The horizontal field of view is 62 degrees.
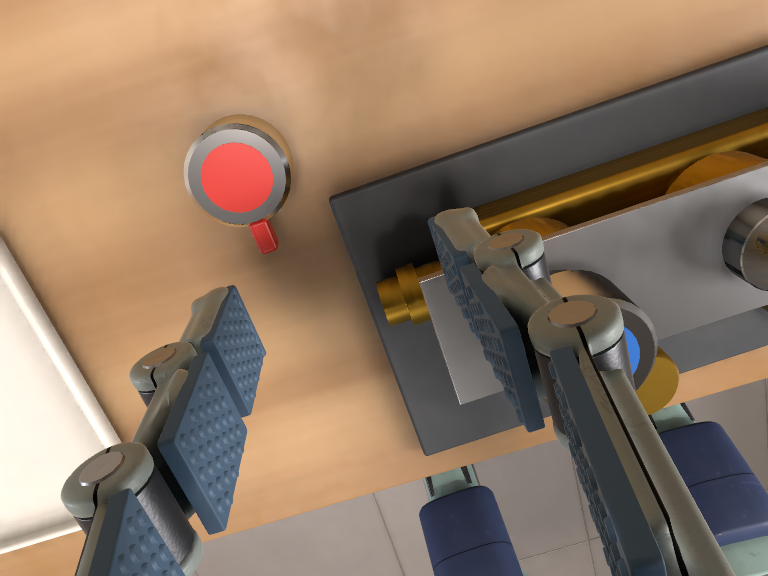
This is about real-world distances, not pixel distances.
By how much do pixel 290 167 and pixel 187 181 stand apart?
4.1cm

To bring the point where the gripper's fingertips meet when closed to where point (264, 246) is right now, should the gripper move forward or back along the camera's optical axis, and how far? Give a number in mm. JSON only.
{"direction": "forward", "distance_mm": 95}

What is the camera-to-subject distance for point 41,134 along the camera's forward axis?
264 mm

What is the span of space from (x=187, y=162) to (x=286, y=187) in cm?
3.9

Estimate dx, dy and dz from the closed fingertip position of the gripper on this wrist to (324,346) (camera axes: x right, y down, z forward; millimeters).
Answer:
(-19, 21, 146)

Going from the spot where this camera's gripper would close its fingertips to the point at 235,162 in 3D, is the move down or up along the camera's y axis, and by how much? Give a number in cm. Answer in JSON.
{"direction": "up", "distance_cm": 5.7}

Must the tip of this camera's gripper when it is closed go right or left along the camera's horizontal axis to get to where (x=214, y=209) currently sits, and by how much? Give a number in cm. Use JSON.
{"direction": "left", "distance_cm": 5.8}

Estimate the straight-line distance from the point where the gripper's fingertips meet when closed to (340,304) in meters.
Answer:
0.138

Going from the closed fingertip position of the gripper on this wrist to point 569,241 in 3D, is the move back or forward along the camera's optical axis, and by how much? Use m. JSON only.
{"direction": "forward", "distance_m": 0.057}

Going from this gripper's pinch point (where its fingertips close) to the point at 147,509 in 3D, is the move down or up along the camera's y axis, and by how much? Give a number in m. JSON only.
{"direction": "down", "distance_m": 0.031}

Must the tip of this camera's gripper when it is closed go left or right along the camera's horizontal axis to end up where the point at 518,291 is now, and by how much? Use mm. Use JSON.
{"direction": "right", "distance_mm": 37}

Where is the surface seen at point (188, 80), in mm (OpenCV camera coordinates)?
(-80, -85, 261)

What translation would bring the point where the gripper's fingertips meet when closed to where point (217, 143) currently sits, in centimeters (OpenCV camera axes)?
(-5.4, -6.4, 7.7)

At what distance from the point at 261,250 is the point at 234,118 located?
0.054 metres

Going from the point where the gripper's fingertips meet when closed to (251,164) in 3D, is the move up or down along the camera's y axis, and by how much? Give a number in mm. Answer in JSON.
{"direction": "up", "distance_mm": 56}

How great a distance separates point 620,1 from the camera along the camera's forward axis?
10.42 inches

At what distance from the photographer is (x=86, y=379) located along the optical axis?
0.311 meters

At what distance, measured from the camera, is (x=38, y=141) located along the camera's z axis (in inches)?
10.44

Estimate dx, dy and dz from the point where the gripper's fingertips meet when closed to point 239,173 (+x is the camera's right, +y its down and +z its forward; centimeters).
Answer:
(-4.7, -5.3, 8.2)

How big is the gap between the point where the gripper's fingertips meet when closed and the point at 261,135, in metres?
0.109
